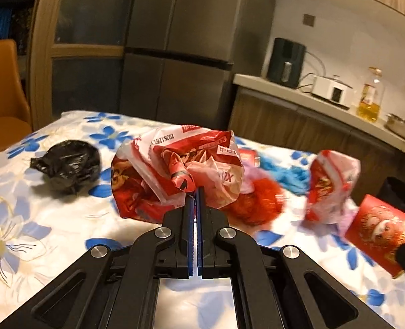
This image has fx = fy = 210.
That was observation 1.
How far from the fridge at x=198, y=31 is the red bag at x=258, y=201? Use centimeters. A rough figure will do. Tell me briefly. Around 89 centimeters, point to point.
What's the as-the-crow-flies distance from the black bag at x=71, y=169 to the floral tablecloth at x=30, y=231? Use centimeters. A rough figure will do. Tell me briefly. About 9 centimeters apart.
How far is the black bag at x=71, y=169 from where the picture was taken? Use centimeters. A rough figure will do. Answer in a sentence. It's roughly 20 centimeters from the lens.
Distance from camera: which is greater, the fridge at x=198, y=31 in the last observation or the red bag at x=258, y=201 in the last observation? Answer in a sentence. The fridge is the more distant one.
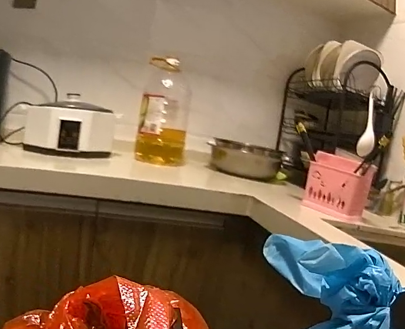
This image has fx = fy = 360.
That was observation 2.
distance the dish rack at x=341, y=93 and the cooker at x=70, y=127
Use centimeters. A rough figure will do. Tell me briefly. Approximately 83 centimeters.
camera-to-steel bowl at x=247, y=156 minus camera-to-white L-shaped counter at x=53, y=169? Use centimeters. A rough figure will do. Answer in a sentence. The gap is 47 centimeters.
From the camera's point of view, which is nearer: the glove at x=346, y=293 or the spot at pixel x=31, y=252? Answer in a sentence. That would be the glove at x=346, y=293.
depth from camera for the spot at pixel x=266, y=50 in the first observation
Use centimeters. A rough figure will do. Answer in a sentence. The depth is 126 centimeters.
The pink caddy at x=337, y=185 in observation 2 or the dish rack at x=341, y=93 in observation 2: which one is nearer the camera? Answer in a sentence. It's the pink caddy.
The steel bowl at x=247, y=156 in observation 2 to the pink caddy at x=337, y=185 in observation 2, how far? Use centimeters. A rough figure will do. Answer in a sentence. I'd say 41 centimeters.
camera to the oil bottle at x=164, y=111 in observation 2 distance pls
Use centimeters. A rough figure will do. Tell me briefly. Roughly 108 centimeters.
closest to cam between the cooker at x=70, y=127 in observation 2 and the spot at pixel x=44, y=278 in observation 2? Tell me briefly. the spot at pixel x=44, y=278 in observation 2
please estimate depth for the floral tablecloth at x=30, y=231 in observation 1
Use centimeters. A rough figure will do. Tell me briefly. 15 centimeters or so.
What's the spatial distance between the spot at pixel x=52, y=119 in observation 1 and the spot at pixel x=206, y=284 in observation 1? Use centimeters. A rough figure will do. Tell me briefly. 117 centimeters
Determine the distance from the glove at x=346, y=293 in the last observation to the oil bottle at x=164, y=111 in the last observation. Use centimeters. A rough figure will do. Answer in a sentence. I'd say 98 centimeters.
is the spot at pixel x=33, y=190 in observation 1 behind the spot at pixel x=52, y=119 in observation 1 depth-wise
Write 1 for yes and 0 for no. 0
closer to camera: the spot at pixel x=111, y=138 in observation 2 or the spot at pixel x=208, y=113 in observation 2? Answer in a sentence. It's the spot at pixel x=111, y=138 in observation 2.
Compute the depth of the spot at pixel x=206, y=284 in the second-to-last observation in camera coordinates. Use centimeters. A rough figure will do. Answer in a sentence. It's 18 centimeters away.
